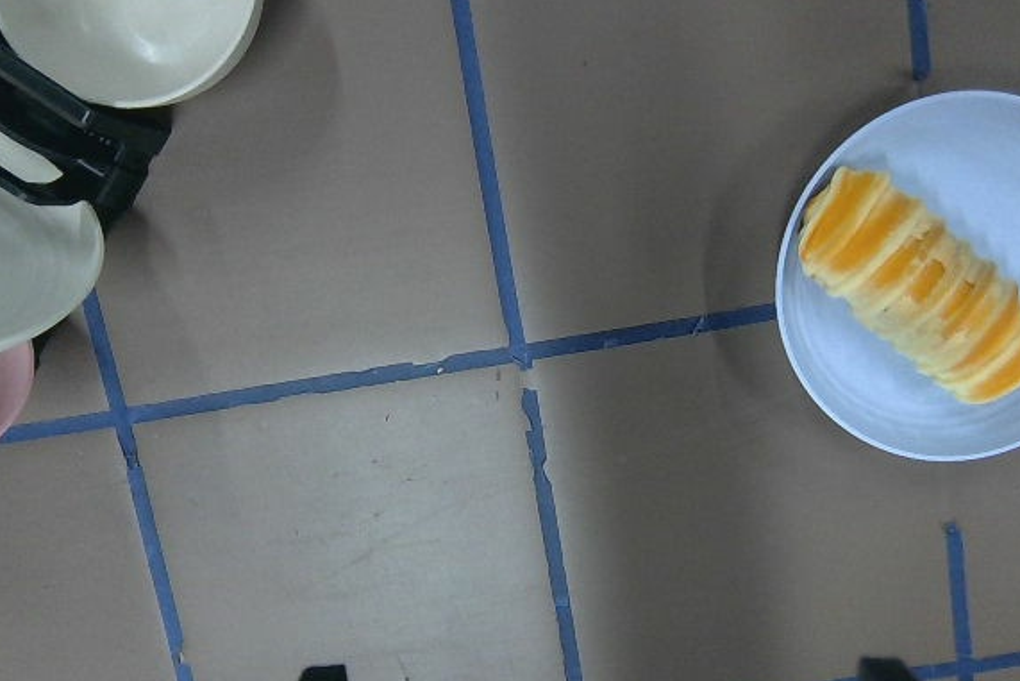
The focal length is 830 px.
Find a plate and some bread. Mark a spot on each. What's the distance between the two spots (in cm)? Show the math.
Plate: pixel (997, 161), depth ~ 45.8 cm
Bread: pixel (917, 286), depth ~ 42.8 cm
Difference in the image plane ~ 9.3 cm
Depth difference = 45.8 - 42.8 = 3.0 cm
Total distance = sqrt(difference in the image plane**2 + depth difference**2) = sqrt(9.3**2 + 3.0**2) = 9.8 cm
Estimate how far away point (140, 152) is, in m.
0.455
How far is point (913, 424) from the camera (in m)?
0.479
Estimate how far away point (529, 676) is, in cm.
52.0
